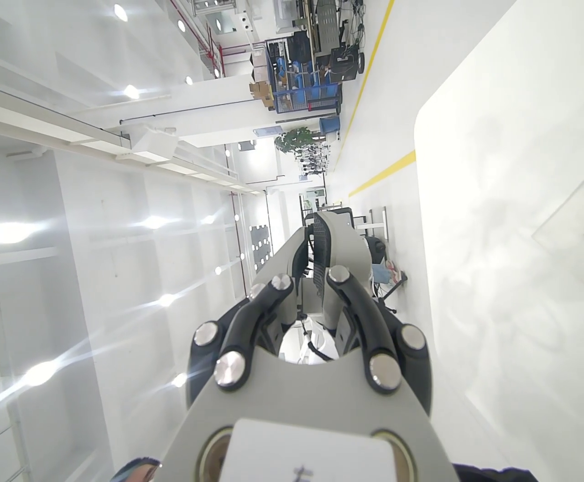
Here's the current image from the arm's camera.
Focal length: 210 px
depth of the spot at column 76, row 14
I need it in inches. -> Maybe 134.7 inches.
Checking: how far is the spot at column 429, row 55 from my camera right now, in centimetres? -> It's roughly 150.3 centimetres from the lens.
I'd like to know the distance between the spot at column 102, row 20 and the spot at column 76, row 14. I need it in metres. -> 0.500 metres
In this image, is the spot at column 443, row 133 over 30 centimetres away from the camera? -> yep
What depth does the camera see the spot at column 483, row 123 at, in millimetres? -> Roughly 292 millimetres from the viewpoint.
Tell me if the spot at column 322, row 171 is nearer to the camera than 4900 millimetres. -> nope
